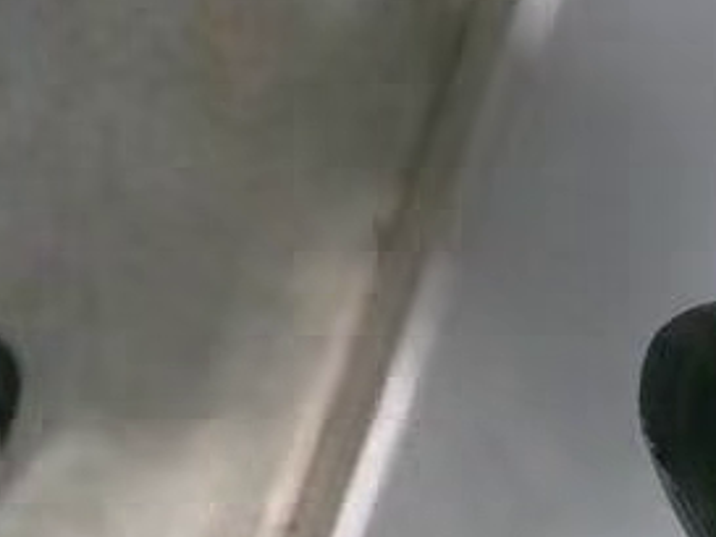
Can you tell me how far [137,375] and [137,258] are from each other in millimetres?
68

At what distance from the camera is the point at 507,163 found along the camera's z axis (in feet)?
1.674

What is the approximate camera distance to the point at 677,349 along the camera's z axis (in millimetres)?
101

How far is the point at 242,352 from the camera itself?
61.8 cm

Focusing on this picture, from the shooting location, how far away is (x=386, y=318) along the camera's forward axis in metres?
0.584

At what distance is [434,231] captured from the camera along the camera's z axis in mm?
557

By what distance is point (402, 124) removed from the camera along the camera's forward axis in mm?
618

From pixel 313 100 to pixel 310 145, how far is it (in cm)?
2.5

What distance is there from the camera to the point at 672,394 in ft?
0.333

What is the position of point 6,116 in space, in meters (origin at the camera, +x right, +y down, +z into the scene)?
(-0.199, -0.086, 0.586)

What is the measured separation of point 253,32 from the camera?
0.602 meters

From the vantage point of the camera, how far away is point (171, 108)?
1.947 feet

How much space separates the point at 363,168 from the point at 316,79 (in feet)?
0.189

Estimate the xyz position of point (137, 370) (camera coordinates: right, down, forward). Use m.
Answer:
(-0.127, 0.059, 0.607)

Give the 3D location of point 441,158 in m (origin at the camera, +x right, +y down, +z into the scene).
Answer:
(0.042, -0.056, 0.562)

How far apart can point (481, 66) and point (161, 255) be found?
0.203m

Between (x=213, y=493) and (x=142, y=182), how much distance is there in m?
0.188
